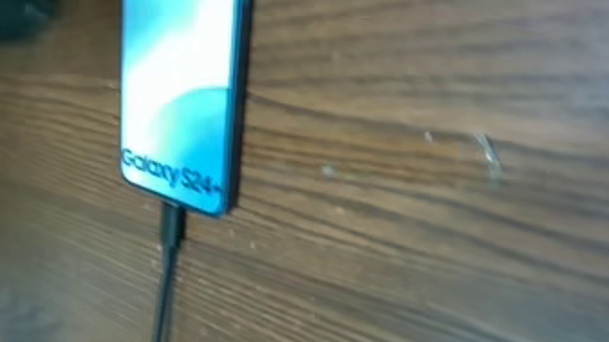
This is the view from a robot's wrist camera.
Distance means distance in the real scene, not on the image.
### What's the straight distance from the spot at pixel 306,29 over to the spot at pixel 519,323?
12.4 cm

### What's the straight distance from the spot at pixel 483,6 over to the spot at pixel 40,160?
27.4 cm

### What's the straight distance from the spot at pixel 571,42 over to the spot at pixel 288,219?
11.5 cm

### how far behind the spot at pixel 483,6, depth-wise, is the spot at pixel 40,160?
16.2 cm

